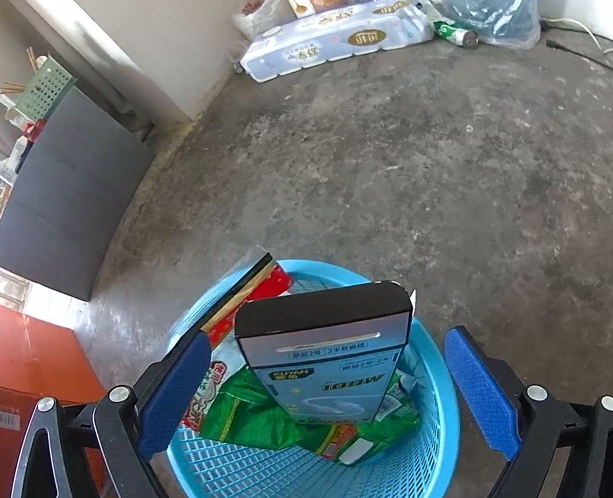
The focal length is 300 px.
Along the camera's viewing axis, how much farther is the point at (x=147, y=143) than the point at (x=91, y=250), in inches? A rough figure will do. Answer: Around 8 in
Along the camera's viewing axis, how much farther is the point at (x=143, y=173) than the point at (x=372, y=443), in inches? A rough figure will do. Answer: Around 23 in
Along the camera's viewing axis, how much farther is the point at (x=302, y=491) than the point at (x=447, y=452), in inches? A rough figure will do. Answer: Around 4 in
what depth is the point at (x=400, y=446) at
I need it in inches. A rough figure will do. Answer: Around 10 in
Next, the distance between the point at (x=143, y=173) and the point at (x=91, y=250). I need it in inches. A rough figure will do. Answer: Around 12 in
